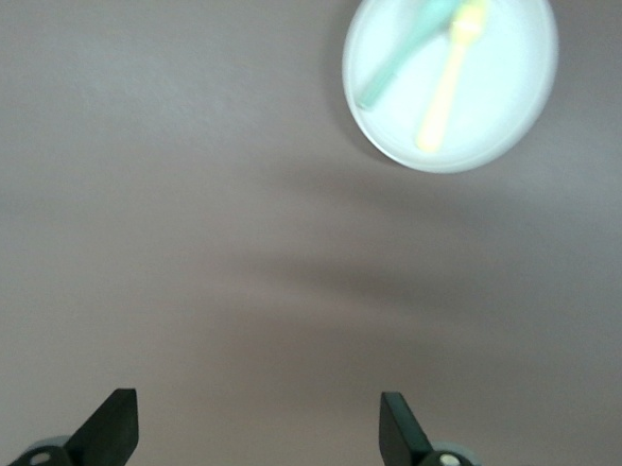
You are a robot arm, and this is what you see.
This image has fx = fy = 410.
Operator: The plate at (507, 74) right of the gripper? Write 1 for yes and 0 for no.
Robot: 1
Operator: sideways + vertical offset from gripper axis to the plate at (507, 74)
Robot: right by 9.3 in / up by 8.9 in
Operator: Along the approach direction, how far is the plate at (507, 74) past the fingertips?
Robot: roughly 10.7 in
